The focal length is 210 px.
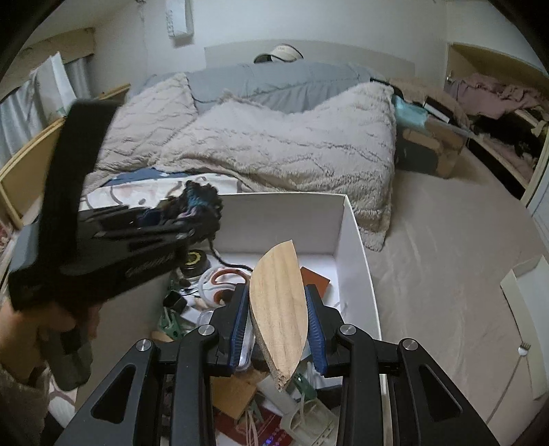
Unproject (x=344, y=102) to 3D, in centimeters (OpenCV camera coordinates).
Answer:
(16.9, -33.5, 43.2)

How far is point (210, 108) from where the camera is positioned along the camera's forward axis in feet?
2.229

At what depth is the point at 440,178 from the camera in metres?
0.514

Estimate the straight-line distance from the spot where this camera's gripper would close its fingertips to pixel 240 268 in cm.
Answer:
18.4

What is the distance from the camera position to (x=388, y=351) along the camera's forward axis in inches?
2.49

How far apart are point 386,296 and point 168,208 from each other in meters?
0.317

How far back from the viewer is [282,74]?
2.091ft

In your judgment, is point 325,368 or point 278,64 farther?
point 278,64

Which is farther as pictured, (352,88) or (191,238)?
(352,88)

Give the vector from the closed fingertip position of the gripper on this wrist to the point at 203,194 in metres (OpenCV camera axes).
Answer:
(-0.068, -0.076, 0.056)

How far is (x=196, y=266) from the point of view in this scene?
0.299 meters

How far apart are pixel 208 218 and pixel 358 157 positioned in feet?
0.961

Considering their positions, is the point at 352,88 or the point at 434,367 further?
the point at 352,88

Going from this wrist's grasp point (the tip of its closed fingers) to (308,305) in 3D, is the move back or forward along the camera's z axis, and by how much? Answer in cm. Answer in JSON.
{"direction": "back", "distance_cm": 3.0}

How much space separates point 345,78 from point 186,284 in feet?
2.758

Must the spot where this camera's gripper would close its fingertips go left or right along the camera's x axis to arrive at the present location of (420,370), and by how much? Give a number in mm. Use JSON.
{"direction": "right", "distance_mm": 49}

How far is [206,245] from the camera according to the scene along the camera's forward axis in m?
0.334

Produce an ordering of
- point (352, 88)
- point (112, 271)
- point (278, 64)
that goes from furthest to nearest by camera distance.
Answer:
1. point (278, 64)
2. point (352, 88)
3. point (112, 271)

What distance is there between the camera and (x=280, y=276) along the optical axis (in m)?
0.115

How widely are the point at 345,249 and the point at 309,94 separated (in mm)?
668

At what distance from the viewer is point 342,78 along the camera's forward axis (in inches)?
24.02

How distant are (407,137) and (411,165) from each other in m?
0.101

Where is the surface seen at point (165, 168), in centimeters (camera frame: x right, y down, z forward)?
(-31.7, -19.7, 52.8)

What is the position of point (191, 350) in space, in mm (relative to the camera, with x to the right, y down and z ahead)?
(-29, 39, 62)

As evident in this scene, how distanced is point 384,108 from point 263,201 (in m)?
0.372

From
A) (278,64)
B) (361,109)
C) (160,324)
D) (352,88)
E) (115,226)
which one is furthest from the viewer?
(278,64)

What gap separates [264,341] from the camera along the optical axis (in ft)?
0.284
